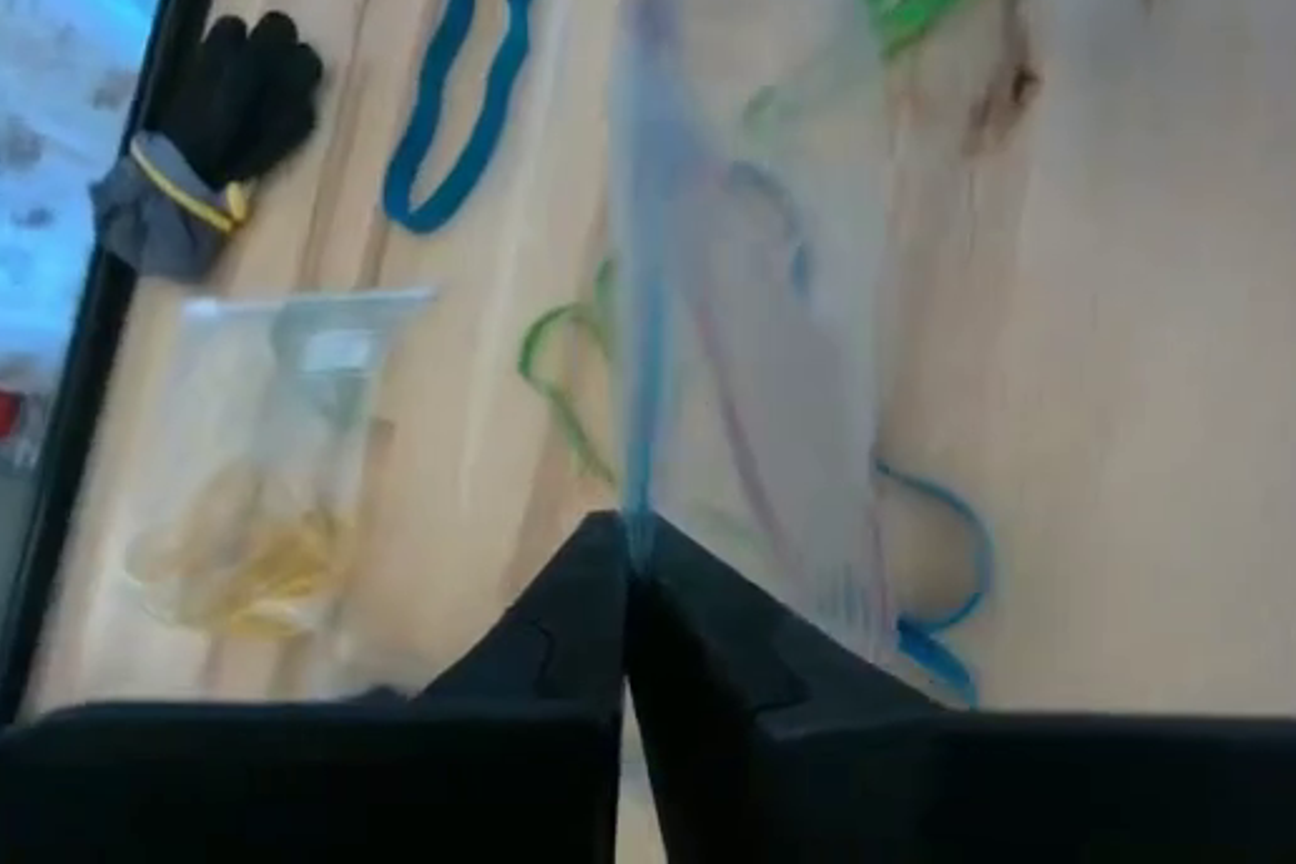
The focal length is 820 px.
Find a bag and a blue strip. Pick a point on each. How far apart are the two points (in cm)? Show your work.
Bag: pixel (239, 546), depth ≈ 38.8 cm
Blue strip: pixel (423, 214), depth ≈ 35.5 cm
Difference across the image ≈ 17.6 cm
Depth difference = 38.8 - 35.5 = 3.3 cm
Distance = sqrt(difference across the image^2 + depth difference^2) = sqrt(17.6^2 + 3.3^2) = 17.9 cm
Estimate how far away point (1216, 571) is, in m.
0.193
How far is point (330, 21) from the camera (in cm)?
42.7
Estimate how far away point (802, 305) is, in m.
0.257
